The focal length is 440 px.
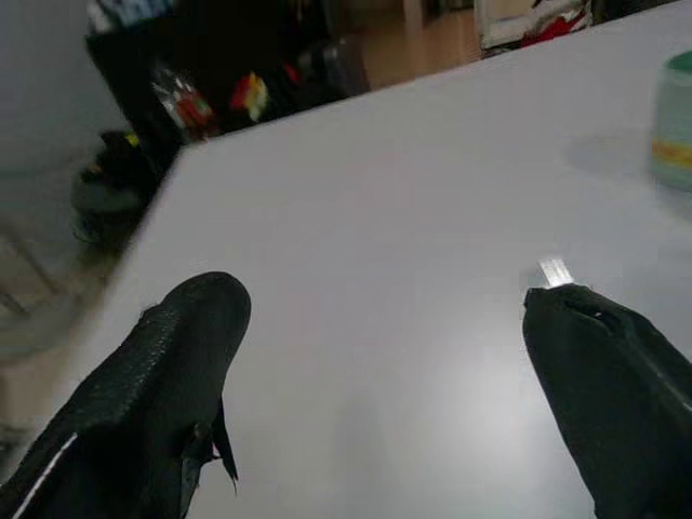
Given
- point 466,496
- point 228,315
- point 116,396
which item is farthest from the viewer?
point 466,496

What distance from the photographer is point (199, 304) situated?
0.081 m

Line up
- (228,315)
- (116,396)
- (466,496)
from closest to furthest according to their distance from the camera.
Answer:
1. (116,396)
2. (228,315)
3. (466,496)

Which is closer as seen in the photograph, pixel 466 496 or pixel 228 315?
pixel 228 315

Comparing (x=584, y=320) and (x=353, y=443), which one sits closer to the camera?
(x=584, y=320)

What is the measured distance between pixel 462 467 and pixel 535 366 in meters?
0.131

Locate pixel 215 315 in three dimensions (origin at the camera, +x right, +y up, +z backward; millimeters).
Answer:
(-27, -10, -87)

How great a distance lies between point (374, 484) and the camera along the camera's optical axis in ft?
0.696

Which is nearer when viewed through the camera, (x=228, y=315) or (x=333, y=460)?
(x=228, y=315)

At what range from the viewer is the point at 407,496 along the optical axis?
0.204 metres

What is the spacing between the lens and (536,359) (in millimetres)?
99

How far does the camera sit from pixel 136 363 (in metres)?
0.064

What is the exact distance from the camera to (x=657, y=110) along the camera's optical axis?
11.25 inches

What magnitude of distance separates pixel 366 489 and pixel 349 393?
5.7 centimetres

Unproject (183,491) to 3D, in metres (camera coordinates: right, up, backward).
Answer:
(-0.028, -0.037, -0.071)

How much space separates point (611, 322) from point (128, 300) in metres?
0.405

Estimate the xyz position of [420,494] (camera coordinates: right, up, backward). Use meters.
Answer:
(0.031, -0.108, -0.204)

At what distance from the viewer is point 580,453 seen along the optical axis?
0.272 feet

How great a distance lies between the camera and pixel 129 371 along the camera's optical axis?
63 millimetres

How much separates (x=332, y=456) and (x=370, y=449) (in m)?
0.020

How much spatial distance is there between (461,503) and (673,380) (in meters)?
0.161

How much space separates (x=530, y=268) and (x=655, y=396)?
0.247 meters

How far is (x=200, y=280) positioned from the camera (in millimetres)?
92
